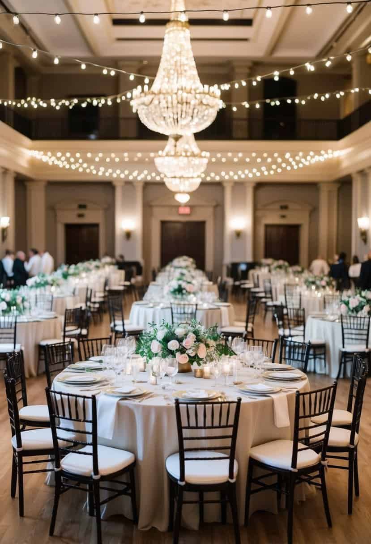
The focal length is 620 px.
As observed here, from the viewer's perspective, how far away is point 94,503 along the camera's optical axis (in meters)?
3.99

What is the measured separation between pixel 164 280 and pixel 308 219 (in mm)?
9621

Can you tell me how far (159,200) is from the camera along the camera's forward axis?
21844mm

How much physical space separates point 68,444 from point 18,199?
715 inches

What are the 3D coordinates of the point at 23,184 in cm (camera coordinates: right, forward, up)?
(-555, 2134, 302)

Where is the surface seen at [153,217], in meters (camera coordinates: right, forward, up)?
(-1.13, 22.05, 1.93)

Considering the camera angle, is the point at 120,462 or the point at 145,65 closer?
the point at 120,462

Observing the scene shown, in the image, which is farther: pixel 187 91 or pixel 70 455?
pixel 187 91

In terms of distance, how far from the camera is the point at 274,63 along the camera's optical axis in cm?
2091

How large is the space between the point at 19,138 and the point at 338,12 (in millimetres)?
9519

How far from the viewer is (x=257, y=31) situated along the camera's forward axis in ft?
59.0

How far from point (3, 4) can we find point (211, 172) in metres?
8.19

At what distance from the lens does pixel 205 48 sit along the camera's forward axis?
771 inches

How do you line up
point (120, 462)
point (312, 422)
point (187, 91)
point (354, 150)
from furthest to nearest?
point (354, 150) > point (187, 91) > point (312, 422) > point (120, 462)

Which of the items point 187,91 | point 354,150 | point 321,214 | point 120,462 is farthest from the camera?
point 321,214

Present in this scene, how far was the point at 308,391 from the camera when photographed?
13.8 ft

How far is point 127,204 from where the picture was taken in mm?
20969

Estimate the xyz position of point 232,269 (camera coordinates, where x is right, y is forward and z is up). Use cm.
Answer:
(159, 2081, 8)

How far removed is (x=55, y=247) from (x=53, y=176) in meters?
2.84

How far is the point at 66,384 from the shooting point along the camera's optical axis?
4484mm

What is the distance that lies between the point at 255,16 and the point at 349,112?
5.84 m

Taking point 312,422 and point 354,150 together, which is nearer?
point 312,422

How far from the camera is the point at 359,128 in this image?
17203 millimetres
